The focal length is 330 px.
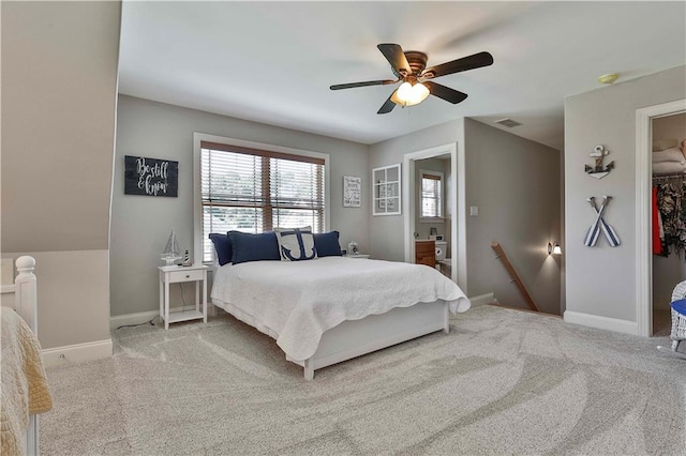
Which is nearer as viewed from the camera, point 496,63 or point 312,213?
point 496,63

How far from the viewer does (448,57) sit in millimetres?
2682

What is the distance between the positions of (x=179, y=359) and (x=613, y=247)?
4086 mm

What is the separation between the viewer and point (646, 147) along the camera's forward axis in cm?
304

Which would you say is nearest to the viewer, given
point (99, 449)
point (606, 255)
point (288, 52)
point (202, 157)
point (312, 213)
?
point (99, 449)

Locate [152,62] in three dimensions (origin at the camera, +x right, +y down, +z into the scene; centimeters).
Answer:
(-159, -138, 277)

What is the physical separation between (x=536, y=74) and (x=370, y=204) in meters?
3.03

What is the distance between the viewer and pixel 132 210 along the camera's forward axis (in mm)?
3500

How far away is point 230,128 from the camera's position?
4.16 m

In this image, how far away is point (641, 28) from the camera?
2305 millimetres

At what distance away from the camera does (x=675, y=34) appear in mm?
2389

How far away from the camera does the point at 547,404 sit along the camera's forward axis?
190cm

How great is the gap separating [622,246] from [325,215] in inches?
137

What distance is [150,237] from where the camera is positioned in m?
3.60

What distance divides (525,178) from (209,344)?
5.01 metres

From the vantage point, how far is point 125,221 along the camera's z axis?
3463 mm

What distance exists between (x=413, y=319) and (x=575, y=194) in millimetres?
2261

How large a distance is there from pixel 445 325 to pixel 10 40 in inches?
141

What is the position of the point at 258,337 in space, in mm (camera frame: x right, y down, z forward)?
(-793, 1036, 3121)

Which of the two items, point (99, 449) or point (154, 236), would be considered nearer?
point (99, 449)

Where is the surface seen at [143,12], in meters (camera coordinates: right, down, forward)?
(-1.28, -1.38, 2.11)

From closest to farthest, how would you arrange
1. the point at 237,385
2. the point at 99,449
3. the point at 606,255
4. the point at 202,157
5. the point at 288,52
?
the point at 99,449 → the point at 237,385 → the point at 288,52 → the point at 606,255 → the point at 202,157

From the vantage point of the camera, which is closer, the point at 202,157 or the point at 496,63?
the point at 496,63
